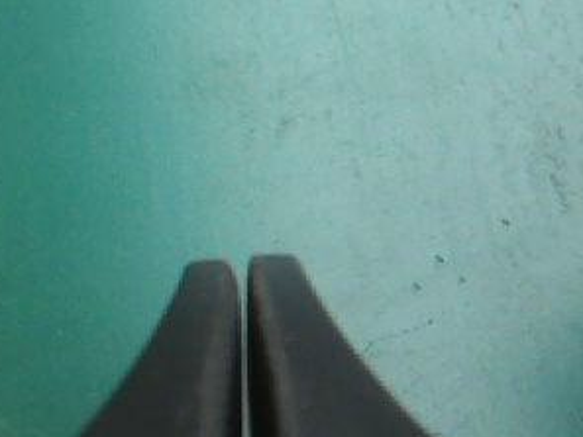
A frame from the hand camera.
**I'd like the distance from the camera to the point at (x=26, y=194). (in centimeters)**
38 centimeters

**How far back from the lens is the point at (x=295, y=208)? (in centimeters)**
38 centimeters

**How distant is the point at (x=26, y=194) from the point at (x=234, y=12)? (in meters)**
0.12 meters

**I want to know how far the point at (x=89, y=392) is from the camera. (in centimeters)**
36 centimeters

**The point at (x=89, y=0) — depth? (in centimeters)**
41 centimeters

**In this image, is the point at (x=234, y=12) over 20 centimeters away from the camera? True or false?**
True

